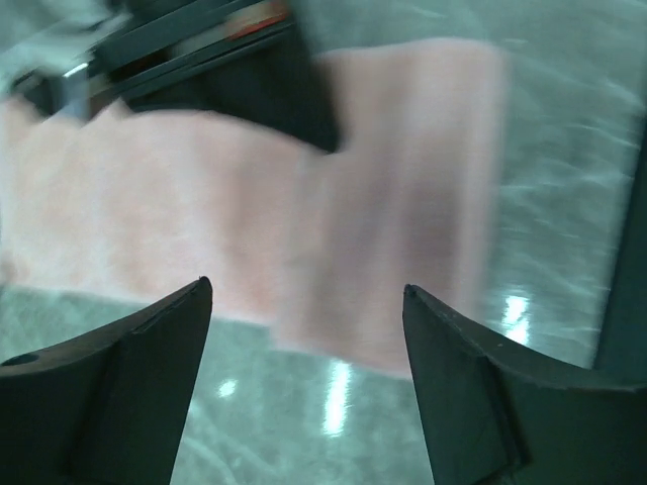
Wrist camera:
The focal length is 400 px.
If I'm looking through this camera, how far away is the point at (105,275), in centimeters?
32.0 cm.
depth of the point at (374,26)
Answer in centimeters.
26.5 cm.
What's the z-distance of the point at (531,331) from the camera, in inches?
9.6 in.
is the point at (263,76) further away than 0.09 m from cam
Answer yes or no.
Yes.
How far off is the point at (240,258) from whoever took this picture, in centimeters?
28.2 cm.
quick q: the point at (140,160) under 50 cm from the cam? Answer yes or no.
Yes.
